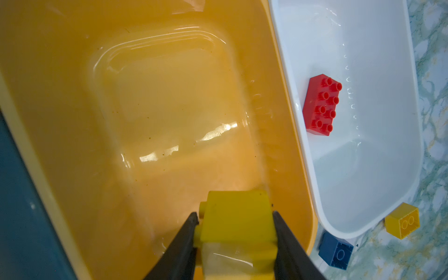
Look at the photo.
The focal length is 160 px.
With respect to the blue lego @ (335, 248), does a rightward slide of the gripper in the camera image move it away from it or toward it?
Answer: toward it
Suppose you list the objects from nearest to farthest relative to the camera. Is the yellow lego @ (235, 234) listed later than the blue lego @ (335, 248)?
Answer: no
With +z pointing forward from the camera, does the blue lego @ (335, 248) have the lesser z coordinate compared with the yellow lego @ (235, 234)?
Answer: no
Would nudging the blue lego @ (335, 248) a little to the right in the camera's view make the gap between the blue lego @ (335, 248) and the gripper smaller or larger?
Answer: larger
